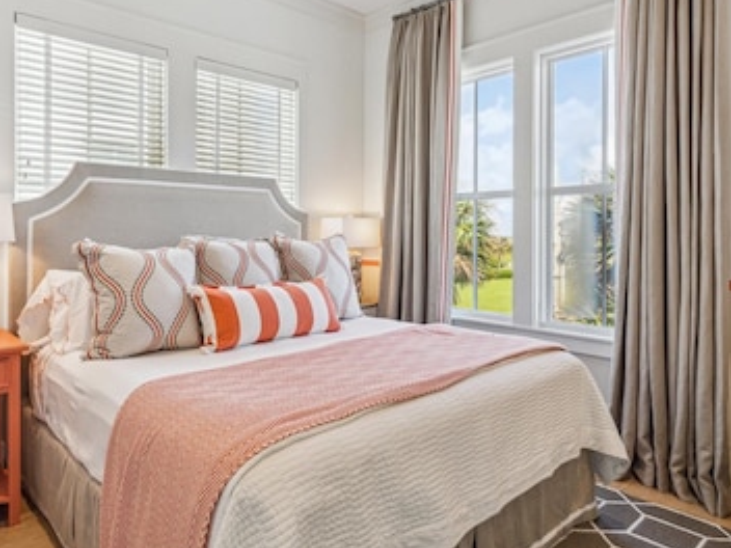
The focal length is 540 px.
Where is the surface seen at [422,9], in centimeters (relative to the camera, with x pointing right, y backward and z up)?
(38, -373, 188)

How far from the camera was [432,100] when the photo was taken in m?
3.74

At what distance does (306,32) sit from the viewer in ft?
12.4

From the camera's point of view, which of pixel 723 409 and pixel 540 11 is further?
pixel 540 11

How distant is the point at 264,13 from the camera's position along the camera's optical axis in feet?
11.4

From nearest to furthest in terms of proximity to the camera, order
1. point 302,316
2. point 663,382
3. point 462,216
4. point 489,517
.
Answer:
point 489,517
point 302,316
point 663,382
point 462,216

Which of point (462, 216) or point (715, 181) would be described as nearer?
point (715, 181)

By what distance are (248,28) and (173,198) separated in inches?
52.6

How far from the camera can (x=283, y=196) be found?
367 centimetres

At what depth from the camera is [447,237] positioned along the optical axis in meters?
3.72

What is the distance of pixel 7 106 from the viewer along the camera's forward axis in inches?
91.9

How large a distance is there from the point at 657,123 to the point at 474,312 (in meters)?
1.61

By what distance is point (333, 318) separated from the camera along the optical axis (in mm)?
2651

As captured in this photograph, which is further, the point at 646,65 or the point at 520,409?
the point at 646,65

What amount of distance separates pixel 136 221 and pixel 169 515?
1.88m

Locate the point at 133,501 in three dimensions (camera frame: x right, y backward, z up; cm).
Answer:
(-64, -145, -61)

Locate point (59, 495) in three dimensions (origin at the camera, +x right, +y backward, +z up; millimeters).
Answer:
(-1170, -1978, -834)

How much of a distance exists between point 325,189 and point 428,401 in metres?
2.60

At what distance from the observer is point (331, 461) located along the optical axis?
4.47ft

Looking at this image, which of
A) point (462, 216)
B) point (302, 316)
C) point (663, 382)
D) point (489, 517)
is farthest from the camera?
point (462, 216)

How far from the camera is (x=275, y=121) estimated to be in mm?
3670

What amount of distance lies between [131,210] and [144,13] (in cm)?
117

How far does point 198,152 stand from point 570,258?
7.75ft
